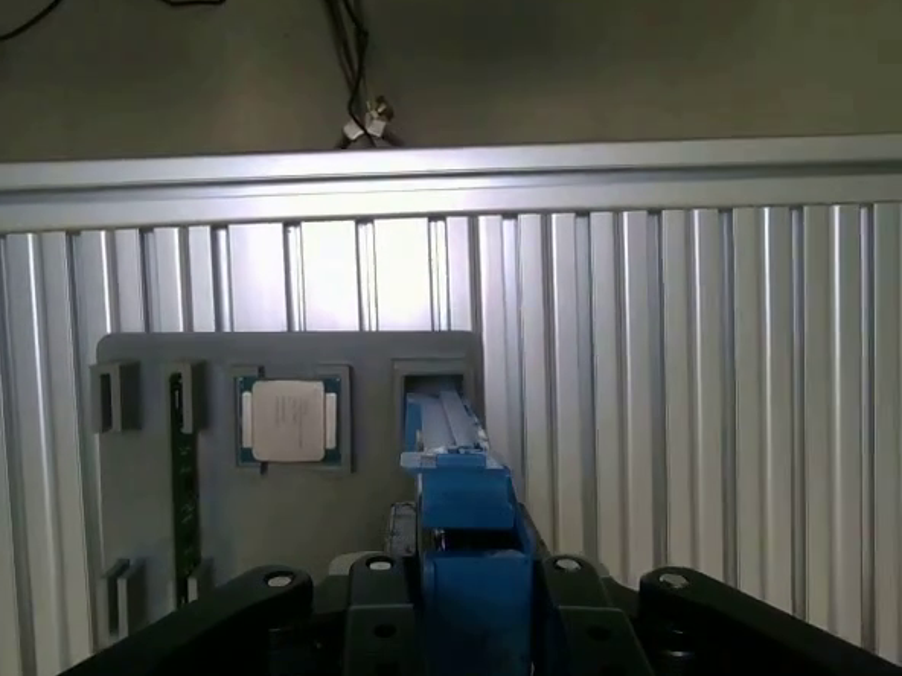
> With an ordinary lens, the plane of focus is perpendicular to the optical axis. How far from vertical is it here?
85 degrees
